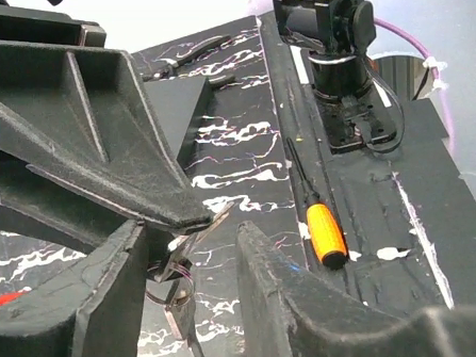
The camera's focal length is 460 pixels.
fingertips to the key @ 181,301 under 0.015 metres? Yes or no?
No.

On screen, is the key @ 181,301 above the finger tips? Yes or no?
No.

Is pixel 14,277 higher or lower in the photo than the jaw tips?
Lower.

